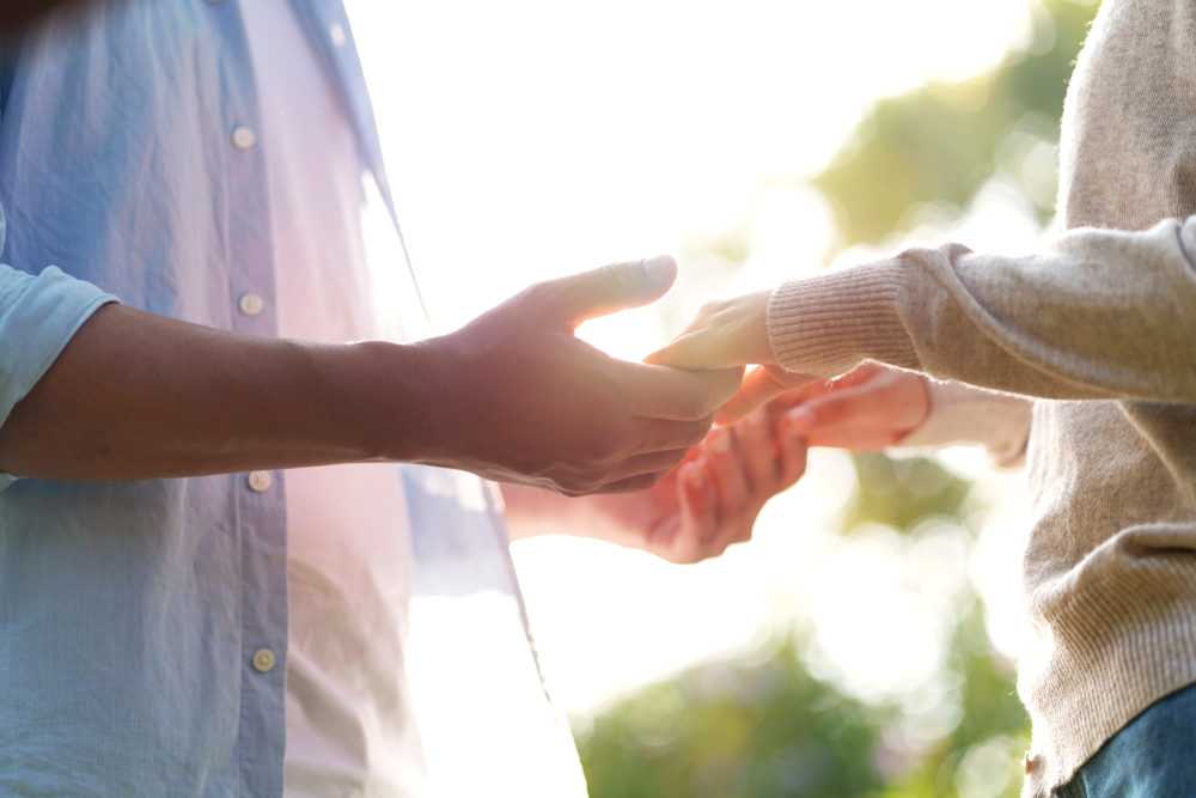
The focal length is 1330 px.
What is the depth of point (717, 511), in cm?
102.9
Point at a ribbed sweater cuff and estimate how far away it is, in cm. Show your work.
Pixel: (840, 321)
Edges: (768, 333), (897, 312)
Apparent size = √((897 − 768)² + (333 − 312)²) = 131 px
True size ≈ 7.5 cm
Distance = focal length × true size ÷ apparent size = 1330 × 7.5 ÷ 131 = 76.1 cm
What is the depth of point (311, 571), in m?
0.84
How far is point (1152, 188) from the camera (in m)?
0.74
